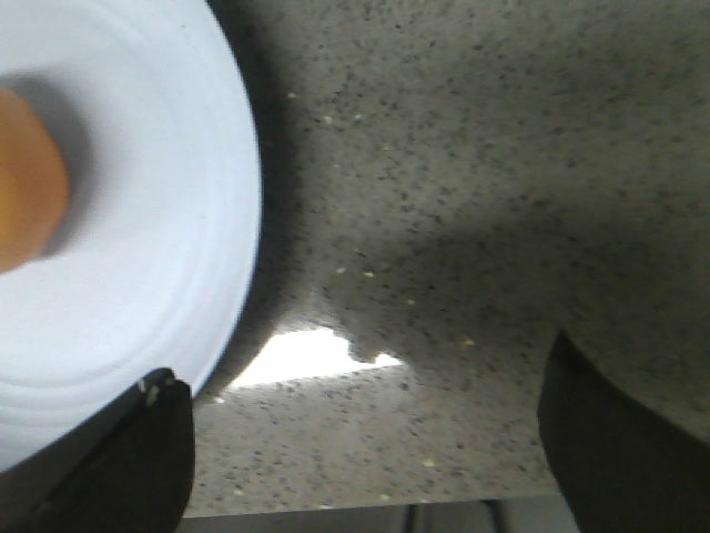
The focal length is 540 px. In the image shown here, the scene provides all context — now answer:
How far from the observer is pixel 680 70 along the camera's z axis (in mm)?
188

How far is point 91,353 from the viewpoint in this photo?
8.99 inches

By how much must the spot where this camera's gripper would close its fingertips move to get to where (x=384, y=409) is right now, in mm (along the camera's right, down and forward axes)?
(9, 27, 92)

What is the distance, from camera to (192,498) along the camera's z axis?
0.737 ft

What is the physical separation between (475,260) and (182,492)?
129mm

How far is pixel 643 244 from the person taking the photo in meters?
0.19

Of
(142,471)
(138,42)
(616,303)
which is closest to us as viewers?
(142,471)

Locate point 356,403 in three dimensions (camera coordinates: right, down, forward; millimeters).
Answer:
(2, 58, 210)

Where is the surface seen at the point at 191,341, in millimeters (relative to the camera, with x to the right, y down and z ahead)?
(-61, 34, 209)

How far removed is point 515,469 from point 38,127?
0.708ft

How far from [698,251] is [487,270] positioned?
70 mm

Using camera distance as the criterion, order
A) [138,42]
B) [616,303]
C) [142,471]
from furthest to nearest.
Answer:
[138,42], [616,303], [142,471]

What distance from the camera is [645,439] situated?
0.08 metres

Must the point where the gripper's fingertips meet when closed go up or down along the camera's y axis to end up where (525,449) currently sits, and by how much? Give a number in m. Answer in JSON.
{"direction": "down", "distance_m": 0.039}

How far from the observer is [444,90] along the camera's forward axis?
202mm

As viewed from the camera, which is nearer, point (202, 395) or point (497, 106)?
point (497, 106)

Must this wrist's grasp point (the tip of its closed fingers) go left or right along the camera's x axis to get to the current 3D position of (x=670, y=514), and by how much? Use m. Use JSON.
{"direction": "right", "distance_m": 0.039}

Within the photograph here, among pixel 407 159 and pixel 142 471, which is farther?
pixel 407 159

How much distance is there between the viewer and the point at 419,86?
204 millimetres

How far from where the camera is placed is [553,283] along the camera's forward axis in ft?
0.64

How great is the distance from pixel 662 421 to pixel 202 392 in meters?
0.18

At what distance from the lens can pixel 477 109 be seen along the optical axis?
0.20 m

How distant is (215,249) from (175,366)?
47mm

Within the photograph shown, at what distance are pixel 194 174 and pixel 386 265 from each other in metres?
0.08

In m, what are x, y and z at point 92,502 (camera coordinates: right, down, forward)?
(-0.037, 0.035, 0.078)

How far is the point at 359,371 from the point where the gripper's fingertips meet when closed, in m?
0.09
